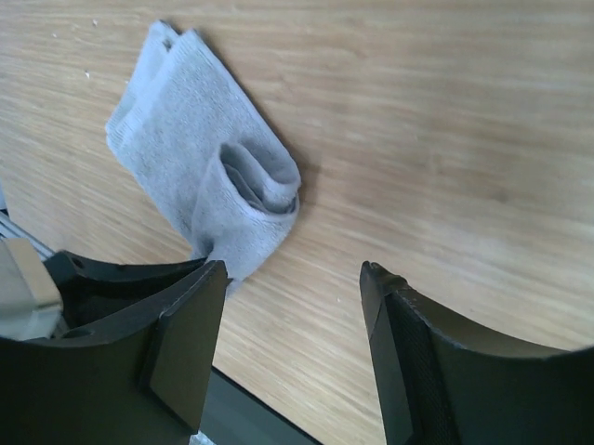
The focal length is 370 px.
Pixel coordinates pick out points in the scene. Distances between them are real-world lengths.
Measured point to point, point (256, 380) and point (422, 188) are 9.6 in apart.
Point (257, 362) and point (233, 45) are 10.2 in apart.
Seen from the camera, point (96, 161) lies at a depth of 15.4 in.
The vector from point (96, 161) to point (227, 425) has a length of 12.5 in.
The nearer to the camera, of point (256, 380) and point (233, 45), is point (233, 45).
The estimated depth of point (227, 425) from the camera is 15.3 in.
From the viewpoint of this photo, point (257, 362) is 13.0 in away.
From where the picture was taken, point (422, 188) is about 7.7 in away.
